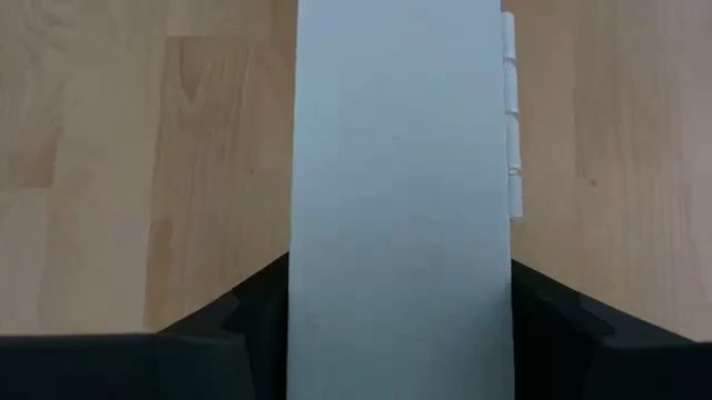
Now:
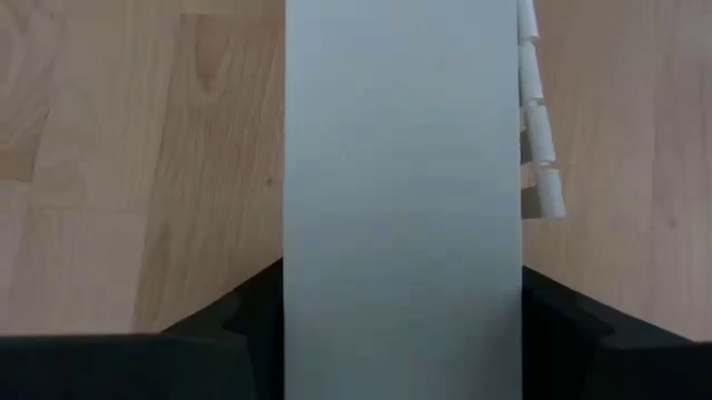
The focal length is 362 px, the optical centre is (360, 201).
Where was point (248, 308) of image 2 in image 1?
on the gripper
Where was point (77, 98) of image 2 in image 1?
[84, 114]
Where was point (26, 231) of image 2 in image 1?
[48, 229]
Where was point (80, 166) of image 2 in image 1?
[90, 171]
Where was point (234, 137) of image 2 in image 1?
[217, 138]
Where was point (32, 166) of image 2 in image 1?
[50, 173]
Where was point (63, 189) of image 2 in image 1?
[77, 191]
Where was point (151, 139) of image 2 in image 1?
[148, 144]
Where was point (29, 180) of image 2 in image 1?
[48, 186]
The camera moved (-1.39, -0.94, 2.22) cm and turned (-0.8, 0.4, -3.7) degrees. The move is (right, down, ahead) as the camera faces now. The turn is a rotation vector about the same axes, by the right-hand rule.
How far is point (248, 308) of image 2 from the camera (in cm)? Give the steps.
Match in image 1: it moves with the camera, so can't triangulate
Depth ≈ 6.8 cm
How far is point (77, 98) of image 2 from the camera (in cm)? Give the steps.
Match in image 1: (84, 114)
Lens distortion: small
With the camera's turn undone = (84, 114) rotated by (0.8, -0.4, 3.7) degrees = (85, 90)
Shift in x = 85 − 77 = 8 px, too small to triangulate
Depth ≈ 12.4 cm
